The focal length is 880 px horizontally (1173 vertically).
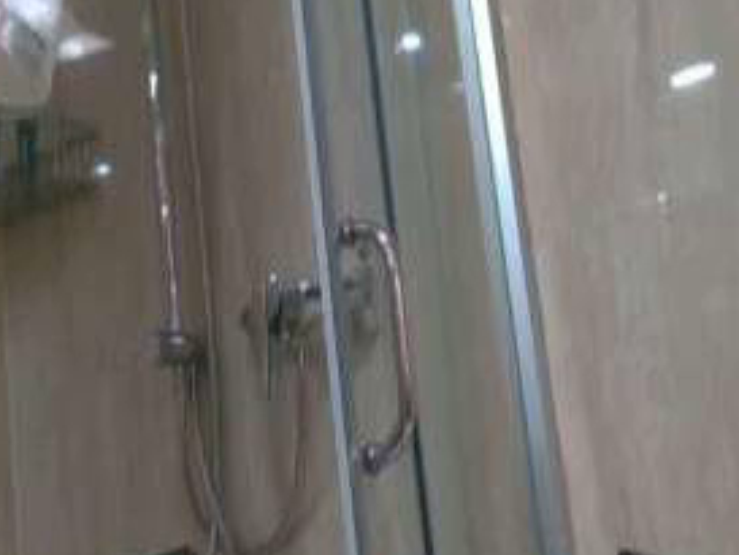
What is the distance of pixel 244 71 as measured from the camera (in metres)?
1.268

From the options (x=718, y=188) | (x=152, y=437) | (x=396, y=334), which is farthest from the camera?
(x=152, y=437)

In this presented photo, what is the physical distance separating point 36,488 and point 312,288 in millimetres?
562

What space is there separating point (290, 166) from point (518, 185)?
12.59 inches

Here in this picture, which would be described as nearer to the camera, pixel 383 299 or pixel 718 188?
pixel 383 299

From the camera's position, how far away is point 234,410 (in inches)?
48.35

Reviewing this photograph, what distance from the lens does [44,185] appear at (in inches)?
53.44

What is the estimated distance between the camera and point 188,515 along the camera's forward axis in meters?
1.237

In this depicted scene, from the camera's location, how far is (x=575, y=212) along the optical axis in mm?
1042

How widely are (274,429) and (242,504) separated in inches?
3.60

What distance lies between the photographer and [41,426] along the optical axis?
1.374 meters

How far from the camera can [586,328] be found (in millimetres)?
1023

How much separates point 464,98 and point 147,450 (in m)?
0.595

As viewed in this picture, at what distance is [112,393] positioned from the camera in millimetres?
1321

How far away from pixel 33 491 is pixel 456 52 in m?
0.820

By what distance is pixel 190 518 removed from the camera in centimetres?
123.5

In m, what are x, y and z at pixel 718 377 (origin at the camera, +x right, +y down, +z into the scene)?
(0.380, 0.080, 0.954)

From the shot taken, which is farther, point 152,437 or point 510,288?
point 152,437

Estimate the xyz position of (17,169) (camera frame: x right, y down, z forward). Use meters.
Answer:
(-0.529, -0.125, 1.338)

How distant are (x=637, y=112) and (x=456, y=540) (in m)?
0.429

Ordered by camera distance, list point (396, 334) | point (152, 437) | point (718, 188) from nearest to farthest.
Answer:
1. point (396, 334)
2. point (718, 188)
3. point (152, 437)

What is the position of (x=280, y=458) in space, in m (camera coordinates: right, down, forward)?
(-0.115, 0.180, 1.185)

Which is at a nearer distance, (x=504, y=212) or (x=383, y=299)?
(x=383, y=299)
